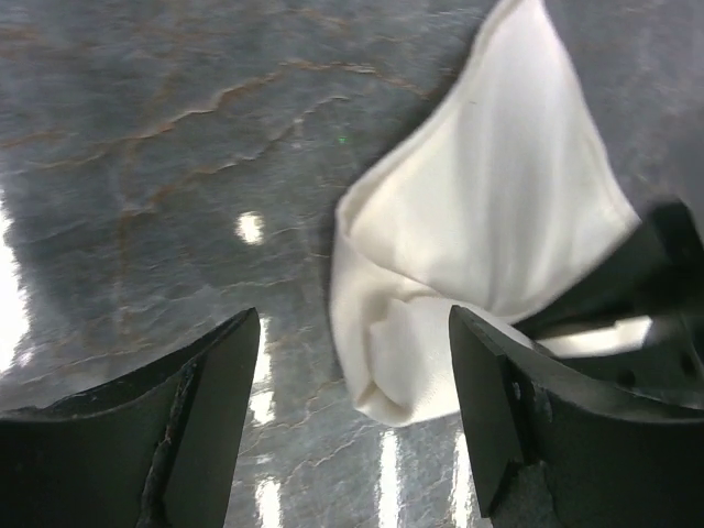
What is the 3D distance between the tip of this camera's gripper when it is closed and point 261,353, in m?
0.05

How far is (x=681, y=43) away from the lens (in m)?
0.32

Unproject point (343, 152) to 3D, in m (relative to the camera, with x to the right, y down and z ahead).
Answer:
(-0.006, -0.048, 0.184)

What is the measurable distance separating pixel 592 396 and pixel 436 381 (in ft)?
0.36

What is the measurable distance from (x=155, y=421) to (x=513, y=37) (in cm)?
24.2

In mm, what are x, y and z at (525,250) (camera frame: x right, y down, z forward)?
(99, -9, 255)

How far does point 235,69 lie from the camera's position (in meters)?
0.15

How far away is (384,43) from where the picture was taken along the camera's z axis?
0.19 meters

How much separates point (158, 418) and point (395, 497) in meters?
0.20

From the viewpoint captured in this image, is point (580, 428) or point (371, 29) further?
point (371, 29)

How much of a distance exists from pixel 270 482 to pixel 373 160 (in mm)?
152

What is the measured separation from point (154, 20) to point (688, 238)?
18.8cm

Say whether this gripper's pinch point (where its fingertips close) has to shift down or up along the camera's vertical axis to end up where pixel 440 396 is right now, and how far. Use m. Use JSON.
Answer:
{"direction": "down", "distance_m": 0.037}

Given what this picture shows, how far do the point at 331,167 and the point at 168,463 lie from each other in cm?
13.2

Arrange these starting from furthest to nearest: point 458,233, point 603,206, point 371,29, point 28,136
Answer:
point 603,206, point 458,233, point 371,29, point 28,136

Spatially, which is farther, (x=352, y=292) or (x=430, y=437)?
(x=430, y=437)

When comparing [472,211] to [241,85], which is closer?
[241,85]

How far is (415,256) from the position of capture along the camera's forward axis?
0.21 m

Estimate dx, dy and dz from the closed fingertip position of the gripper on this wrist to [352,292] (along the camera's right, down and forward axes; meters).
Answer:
(-0.001, -0.007, 0.044)

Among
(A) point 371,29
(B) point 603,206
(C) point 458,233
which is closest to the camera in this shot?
(A) point 371,29

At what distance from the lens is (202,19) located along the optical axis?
5.77 inches

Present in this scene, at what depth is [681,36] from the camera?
0.32 metres

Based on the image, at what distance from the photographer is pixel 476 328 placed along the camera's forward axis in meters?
0.12

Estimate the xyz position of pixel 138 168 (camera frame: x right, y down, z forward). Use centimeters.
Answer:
(-7.4, -3.3, 14.4)

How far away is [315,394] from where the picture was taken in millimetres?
197

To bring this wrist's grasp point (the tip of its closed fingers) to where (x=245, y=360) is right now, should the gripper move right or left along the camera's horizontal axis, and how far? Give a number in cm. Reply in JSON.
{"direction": "left", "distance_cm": 3.3}

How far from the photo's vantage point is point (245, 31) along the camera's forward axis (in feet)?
0.51
